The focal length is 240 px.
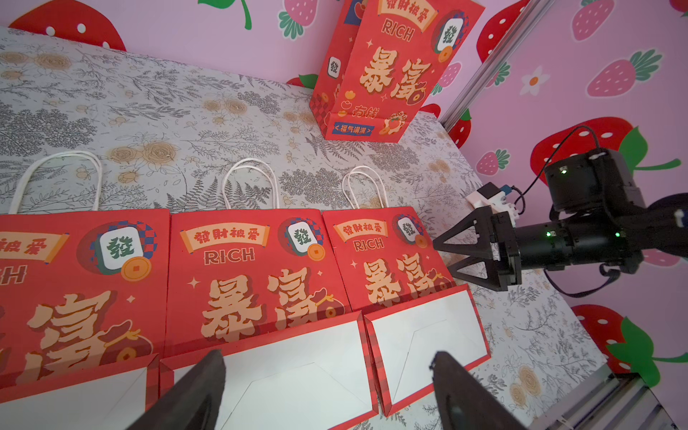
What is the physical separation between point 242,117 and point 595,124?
71.7 cm

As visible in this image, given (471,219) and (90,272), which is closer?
(90,272)

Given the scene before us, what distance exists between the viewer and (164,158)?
1.144 ft

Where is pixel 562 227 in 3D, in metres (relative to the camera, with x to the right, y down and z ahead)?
(0.281, 0.005, 0.297)

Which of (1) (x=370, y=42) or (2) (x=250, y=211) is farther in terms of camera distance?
(1) (x=370, y=42)

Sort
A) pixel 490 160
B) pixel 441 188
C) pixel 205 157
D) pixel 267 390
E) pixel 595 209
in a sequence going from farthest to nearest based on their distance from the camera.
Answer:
pixel 490 160 → pixel 441 188 → pixel 205 157 → pixel 595 209 → pixel 267 390

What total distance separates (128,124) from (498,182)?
839mm

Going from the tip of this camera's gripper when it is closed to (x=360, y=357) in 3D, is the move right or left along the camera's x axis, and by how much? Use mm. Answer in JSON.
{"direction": "right", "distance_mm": 29}

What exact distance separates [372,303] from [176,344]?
0.766 feet

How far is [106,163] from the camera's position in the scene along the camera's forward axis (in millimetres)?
316

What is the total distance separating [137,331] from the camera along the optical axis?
0.776 feet

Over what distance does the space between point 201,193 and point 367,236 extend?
25.5 centimetres

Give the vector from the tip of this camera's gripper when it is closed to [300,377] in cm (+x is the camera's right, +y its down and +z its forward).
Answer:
(-3.7, 10.1, 15.7)

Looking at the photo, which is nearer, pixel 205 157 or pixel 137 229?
pixel 137 229

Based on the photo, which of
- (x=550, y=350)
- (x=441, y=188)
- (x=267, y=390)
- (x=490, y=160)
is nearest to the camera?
(x=267, y=390)

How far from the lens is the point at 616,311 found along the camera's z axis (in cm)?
47.7

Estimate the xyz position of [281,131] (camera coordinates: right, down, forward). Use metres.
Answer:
(-0.106, -0.166, 0.465)

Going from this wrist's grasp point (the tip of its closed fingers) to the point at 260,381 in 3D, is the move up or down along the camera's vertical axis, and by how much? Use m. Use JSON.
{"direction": "down", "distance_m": 0.096}

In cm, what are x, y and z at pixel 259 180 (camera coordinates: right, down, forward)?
(-12.3, -6.4, 38.6)

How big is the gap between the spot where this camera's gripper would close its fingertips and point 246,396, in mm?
190

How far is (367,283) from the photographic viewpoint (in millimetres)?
352

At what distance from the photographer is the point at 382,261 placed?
381mm

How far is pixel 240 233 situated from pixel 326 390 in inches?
8.07

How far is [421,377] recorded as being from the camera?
308 millimetres

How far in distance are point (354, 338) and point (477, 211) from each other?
226 millimetres

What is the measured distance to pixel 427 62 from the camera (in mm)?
439

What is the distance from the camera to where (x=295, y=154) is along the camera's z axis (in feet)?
1.464
